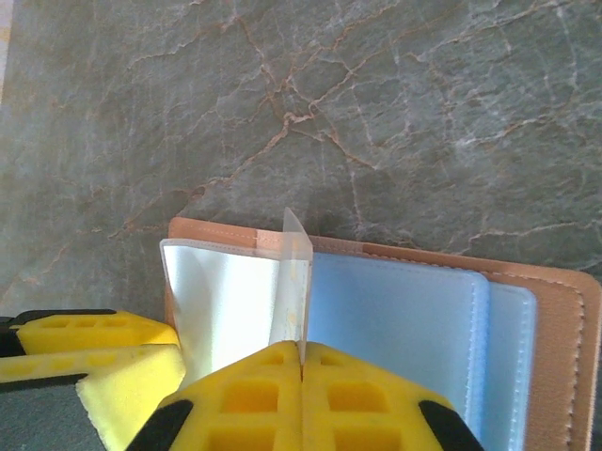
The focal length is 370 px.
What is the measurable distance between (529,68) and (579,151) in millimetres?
25

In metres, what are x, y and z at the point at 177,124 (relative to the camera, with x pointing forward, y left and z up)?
(0.188, 0.066, 0.050)

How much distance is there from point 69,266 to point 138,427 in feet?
0.582

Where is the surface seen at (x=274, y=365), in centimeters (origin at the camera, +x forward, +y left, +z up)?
(7.7, 0.6, -3.0)

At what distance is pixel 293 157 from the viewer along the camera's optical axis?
138mm

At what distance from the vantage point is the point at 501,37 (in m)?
0.097

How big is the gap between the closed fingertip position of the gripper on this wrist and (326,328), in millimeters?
23

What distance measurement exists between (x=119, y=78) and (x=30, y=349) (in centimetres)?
16.7

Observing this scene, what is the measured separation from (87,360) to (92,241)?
13.1cm

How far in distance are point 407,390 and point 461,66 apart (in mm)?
87

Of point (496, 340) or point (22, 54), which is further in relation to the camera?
point (22, 54)

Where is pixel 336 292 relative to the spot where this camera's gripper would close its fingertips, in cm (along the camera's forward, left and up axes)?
(2.1, -0.9, 1.3)

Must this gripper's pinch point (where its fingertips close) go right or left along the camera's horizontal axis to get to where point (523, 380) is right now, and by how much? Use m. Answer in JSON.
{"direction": "right", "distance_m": 0.051}

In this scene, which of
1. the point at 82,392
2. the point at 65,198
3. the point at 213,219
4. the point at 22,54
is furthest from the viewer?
the point at 22,54

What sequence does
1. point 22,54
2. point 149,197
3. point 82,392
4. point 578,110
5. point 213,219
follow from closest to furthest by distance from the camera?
point 578,110, point 82,392, point 213,219, point 149,197, point 22,54

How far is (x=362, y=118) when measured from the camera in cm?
12.1

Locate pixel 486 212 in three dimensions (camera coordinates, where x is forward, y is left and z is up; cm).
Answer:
(9.6, -4.8, 0.3)

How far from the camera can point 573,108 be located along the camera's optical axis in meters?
0.086

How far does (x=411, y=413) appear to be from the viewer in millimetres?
60

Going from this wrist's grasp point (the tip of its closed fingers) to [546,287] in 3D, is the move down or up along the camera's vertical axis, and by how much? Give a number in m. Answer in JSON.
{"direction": "up", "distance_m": 0.020}

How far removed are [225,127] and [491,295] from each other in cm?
12.6

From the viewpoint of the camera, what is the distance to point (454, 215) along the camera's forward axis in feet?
0.330

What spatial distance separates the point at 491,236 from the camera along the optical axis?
3.73 inches

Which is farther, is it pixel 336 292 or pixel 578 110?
pixel 336 292

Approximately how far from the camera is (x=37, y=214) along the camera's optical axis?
0.310m

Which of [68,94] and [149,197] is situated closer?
[149,197]

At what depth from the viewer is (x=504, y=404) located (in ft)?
0.284
